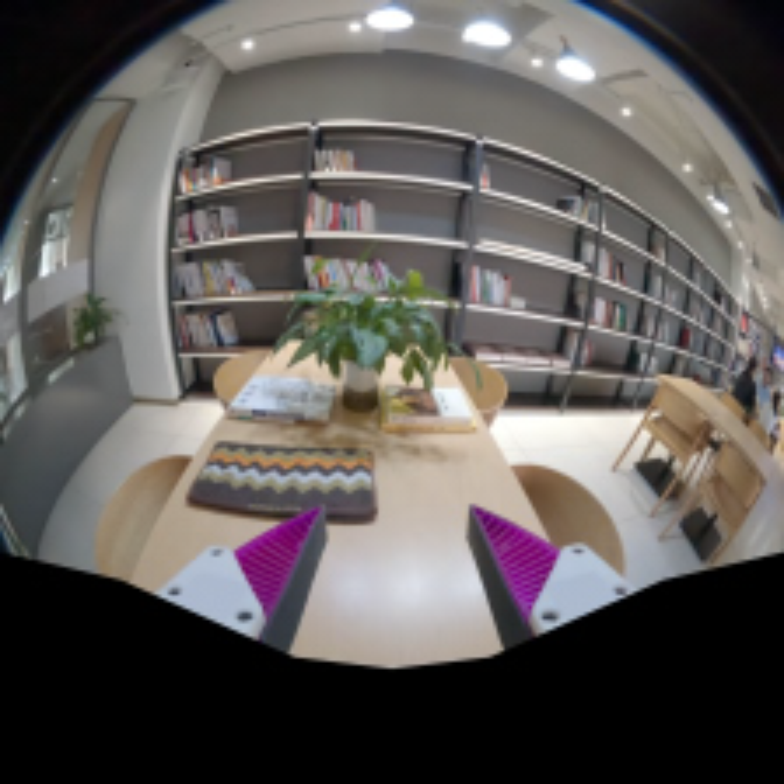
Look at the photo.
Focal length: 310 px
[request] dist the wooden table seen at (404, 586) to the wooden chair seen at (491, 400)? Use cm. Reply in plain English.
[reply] About 81.5 centimeters apart.
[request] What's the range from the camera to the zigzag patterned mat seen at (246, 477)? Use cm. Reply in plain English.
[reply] Around 50.1 centimeters.
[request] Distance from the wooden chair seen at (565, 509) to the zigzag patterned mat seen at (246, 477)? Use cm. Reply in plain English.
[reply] roughly 68.1 centimeters
